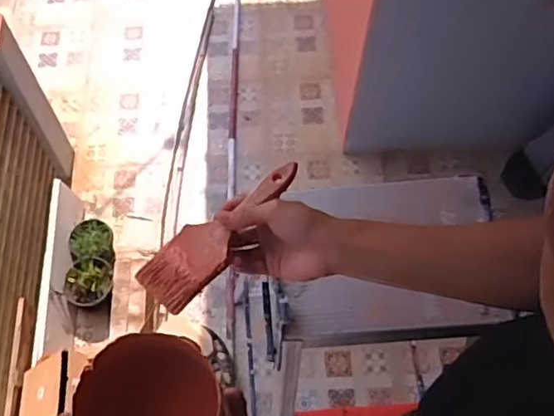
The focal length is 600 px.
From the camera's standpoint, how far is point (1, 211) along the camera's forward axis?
235.8cm

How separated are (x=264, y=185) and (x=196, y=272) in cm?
12.0

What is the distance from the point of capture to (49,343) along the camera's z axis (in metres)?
2.463

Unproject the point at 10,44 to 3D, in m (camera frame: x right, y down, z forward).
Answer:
(-1.050, -0.645, 2.334)

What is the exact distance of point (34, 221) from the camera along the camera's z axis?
8.409 feet

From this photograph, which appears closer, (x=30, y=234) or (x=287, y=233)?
(x=287, y=233)

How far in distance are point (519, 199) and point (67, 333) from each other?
2.060 metres

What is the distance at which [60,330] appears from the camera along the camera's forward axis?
254.5 cm

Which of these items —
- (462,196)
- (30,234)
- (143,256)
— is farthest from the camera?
(143,256)

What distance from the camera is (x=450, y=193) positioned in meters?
0.803

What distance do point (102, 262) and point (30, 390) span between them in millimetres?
699

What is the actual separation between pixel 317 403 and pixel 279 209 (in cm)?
217.7

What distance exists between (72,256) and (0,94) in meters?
0.796

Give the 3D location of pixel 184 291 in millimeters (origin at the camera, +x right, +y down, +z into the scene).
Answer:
(-90, 81, 579)

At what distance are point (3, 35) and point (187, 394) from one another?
2.345 m

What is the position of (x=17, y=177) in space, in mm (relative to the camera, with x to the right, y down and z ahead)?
(-1088, -130, 2470)

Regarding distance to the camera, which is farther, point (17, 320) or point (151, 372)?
point (17, 320)

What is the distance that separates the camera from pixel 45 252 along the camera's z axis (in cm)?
260.6

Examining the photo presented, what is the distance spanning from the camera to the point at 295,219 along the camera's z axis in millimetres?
592

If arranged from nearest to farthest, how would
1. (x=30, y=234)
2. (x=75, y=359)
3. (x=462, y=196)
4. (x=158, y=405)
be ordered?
(x=158, y=405) < (x=462, y=196) < (x=75, y=359) < (x=30, y=234)

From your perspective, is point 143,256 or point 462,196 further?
point 143,256

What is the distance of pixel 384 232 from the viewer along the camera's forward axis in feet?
1.904

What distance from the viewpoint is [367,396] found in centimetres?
258.6
